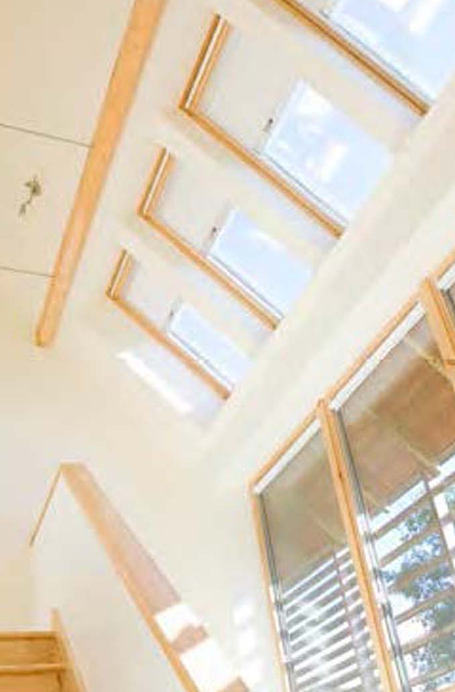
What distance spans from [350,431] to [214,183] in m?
1.49

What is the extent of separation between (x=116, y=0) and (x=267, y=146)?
0.97 meters

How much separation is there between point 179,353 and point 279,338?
1.27m

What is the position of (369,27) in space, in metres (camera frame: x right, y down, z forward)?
(0.59, -1.32, 3.15)

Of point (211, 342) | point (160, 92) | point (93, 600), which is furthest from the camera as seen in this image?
point (211, 342)

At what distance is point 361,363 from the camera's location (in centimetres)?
386

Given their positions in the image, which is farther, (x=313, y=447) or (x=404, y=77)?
(x=313, y=447)

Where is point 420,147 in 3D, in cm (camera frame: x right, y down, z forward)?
(76, -77, 294)

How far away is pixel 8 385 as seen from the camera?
5415 millimetres

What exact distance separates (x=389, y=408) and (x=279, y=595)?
157 cm

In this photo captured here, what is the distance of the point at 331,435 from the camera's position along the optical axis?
4.08 m

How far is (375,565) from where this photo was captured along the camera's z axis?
3595mm

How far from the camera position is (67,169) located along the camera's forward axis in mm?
4561

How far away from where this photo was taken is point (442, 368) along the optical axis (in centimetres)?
331

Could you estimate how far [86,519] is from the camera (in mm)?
2821

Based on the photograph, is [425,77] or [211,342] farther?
[211,342]

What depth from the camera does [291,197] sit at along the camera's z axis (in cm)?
372

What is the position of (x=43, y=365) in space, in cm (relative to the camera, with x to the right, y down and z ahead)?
(-136, 15, 562)

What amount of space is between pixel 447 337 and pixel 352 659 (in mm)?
1716

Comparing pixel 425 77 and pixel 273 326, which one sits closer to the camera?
pixel 425 77

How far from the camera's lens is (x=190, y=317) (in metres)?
4.99

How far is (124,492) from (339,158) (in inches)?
112

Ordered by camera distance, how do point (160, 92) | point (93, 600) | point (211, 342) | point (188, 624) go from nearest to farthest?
point (188, 624) < point (93, 600) < point (160, 92) < point (211, 342)
